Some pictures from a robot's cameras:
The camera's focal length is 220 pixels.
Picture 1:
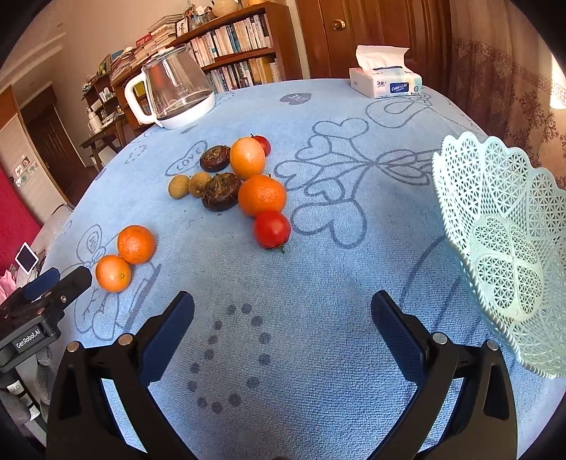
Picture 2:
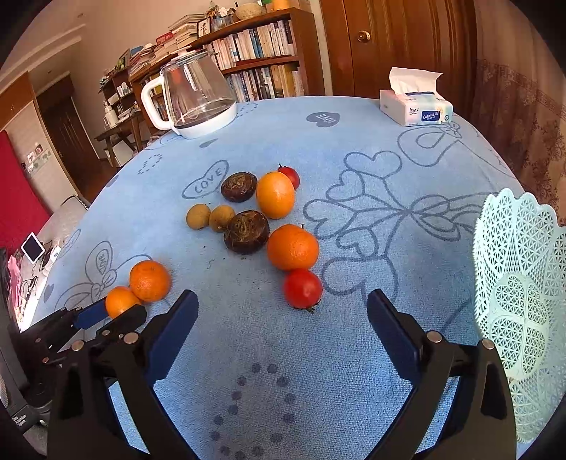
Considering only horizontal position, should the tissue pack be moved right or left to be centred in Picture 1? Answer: left
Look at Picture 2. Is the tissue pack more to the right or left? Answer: right
